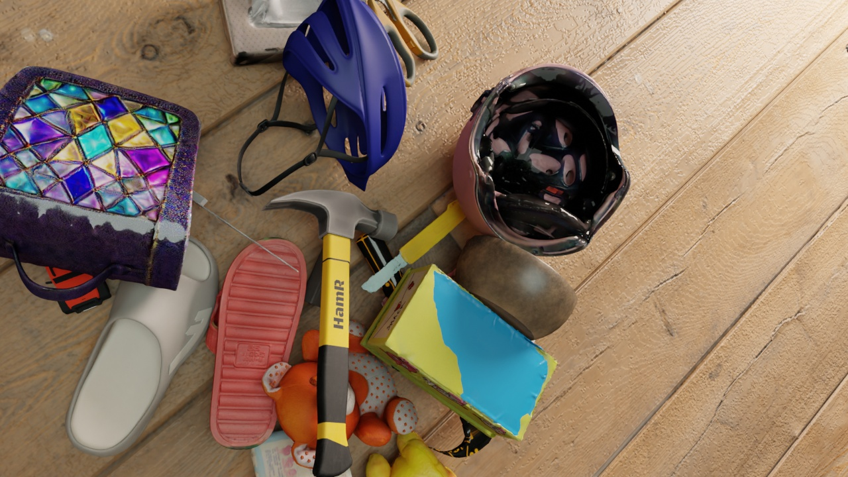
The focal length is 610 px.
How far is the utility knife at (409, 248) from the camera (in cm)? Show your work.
Edge pixels: (368, 292), (460, 207)
Real size parallel to the image plane ≈ 16.5 cm
Size in pixels = √((460 − 368)² + (292 − 207)²) = 125 px
Depth = focal length × real size / size in pixels = 610 × 16.5 / 125 = 80.5 cm
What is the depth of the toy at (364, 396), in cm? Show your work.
Edge pixels: (316, 329), (363, 442)
Real size parallel to the image plane ≈ 14.5 cm
Size in pixels = √((363 − 316)² + (442 − 329)²) = 122 px
Depth = focal length × real size / size in pixels = 610 × 14.5 / 122 = 72.5 cm
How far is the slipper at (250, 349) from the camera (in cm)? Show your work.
Edge pixels: (275, 238), (225, 446)
Real size parallel to the image plane ≈ 25.7 cm
Size in pixels = √((275 − 225)² + (446 − 238)²) = 214 px
Depth = focal length × real size / size in pixels = 610 × 25.7 / 214 = 73.3 cm
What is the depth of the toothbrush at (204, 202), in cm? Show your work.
Edge pixels: (192, 192), (295, 272)
Real size parallel to the image plane ≈ 15.2 cm
Size in pixels = √((295 − 192)² + (272 − 192)²) = 130 px
Depth = focal length × real size / size in pixels = 610 × 15.2 / 130 = 71.3 cm
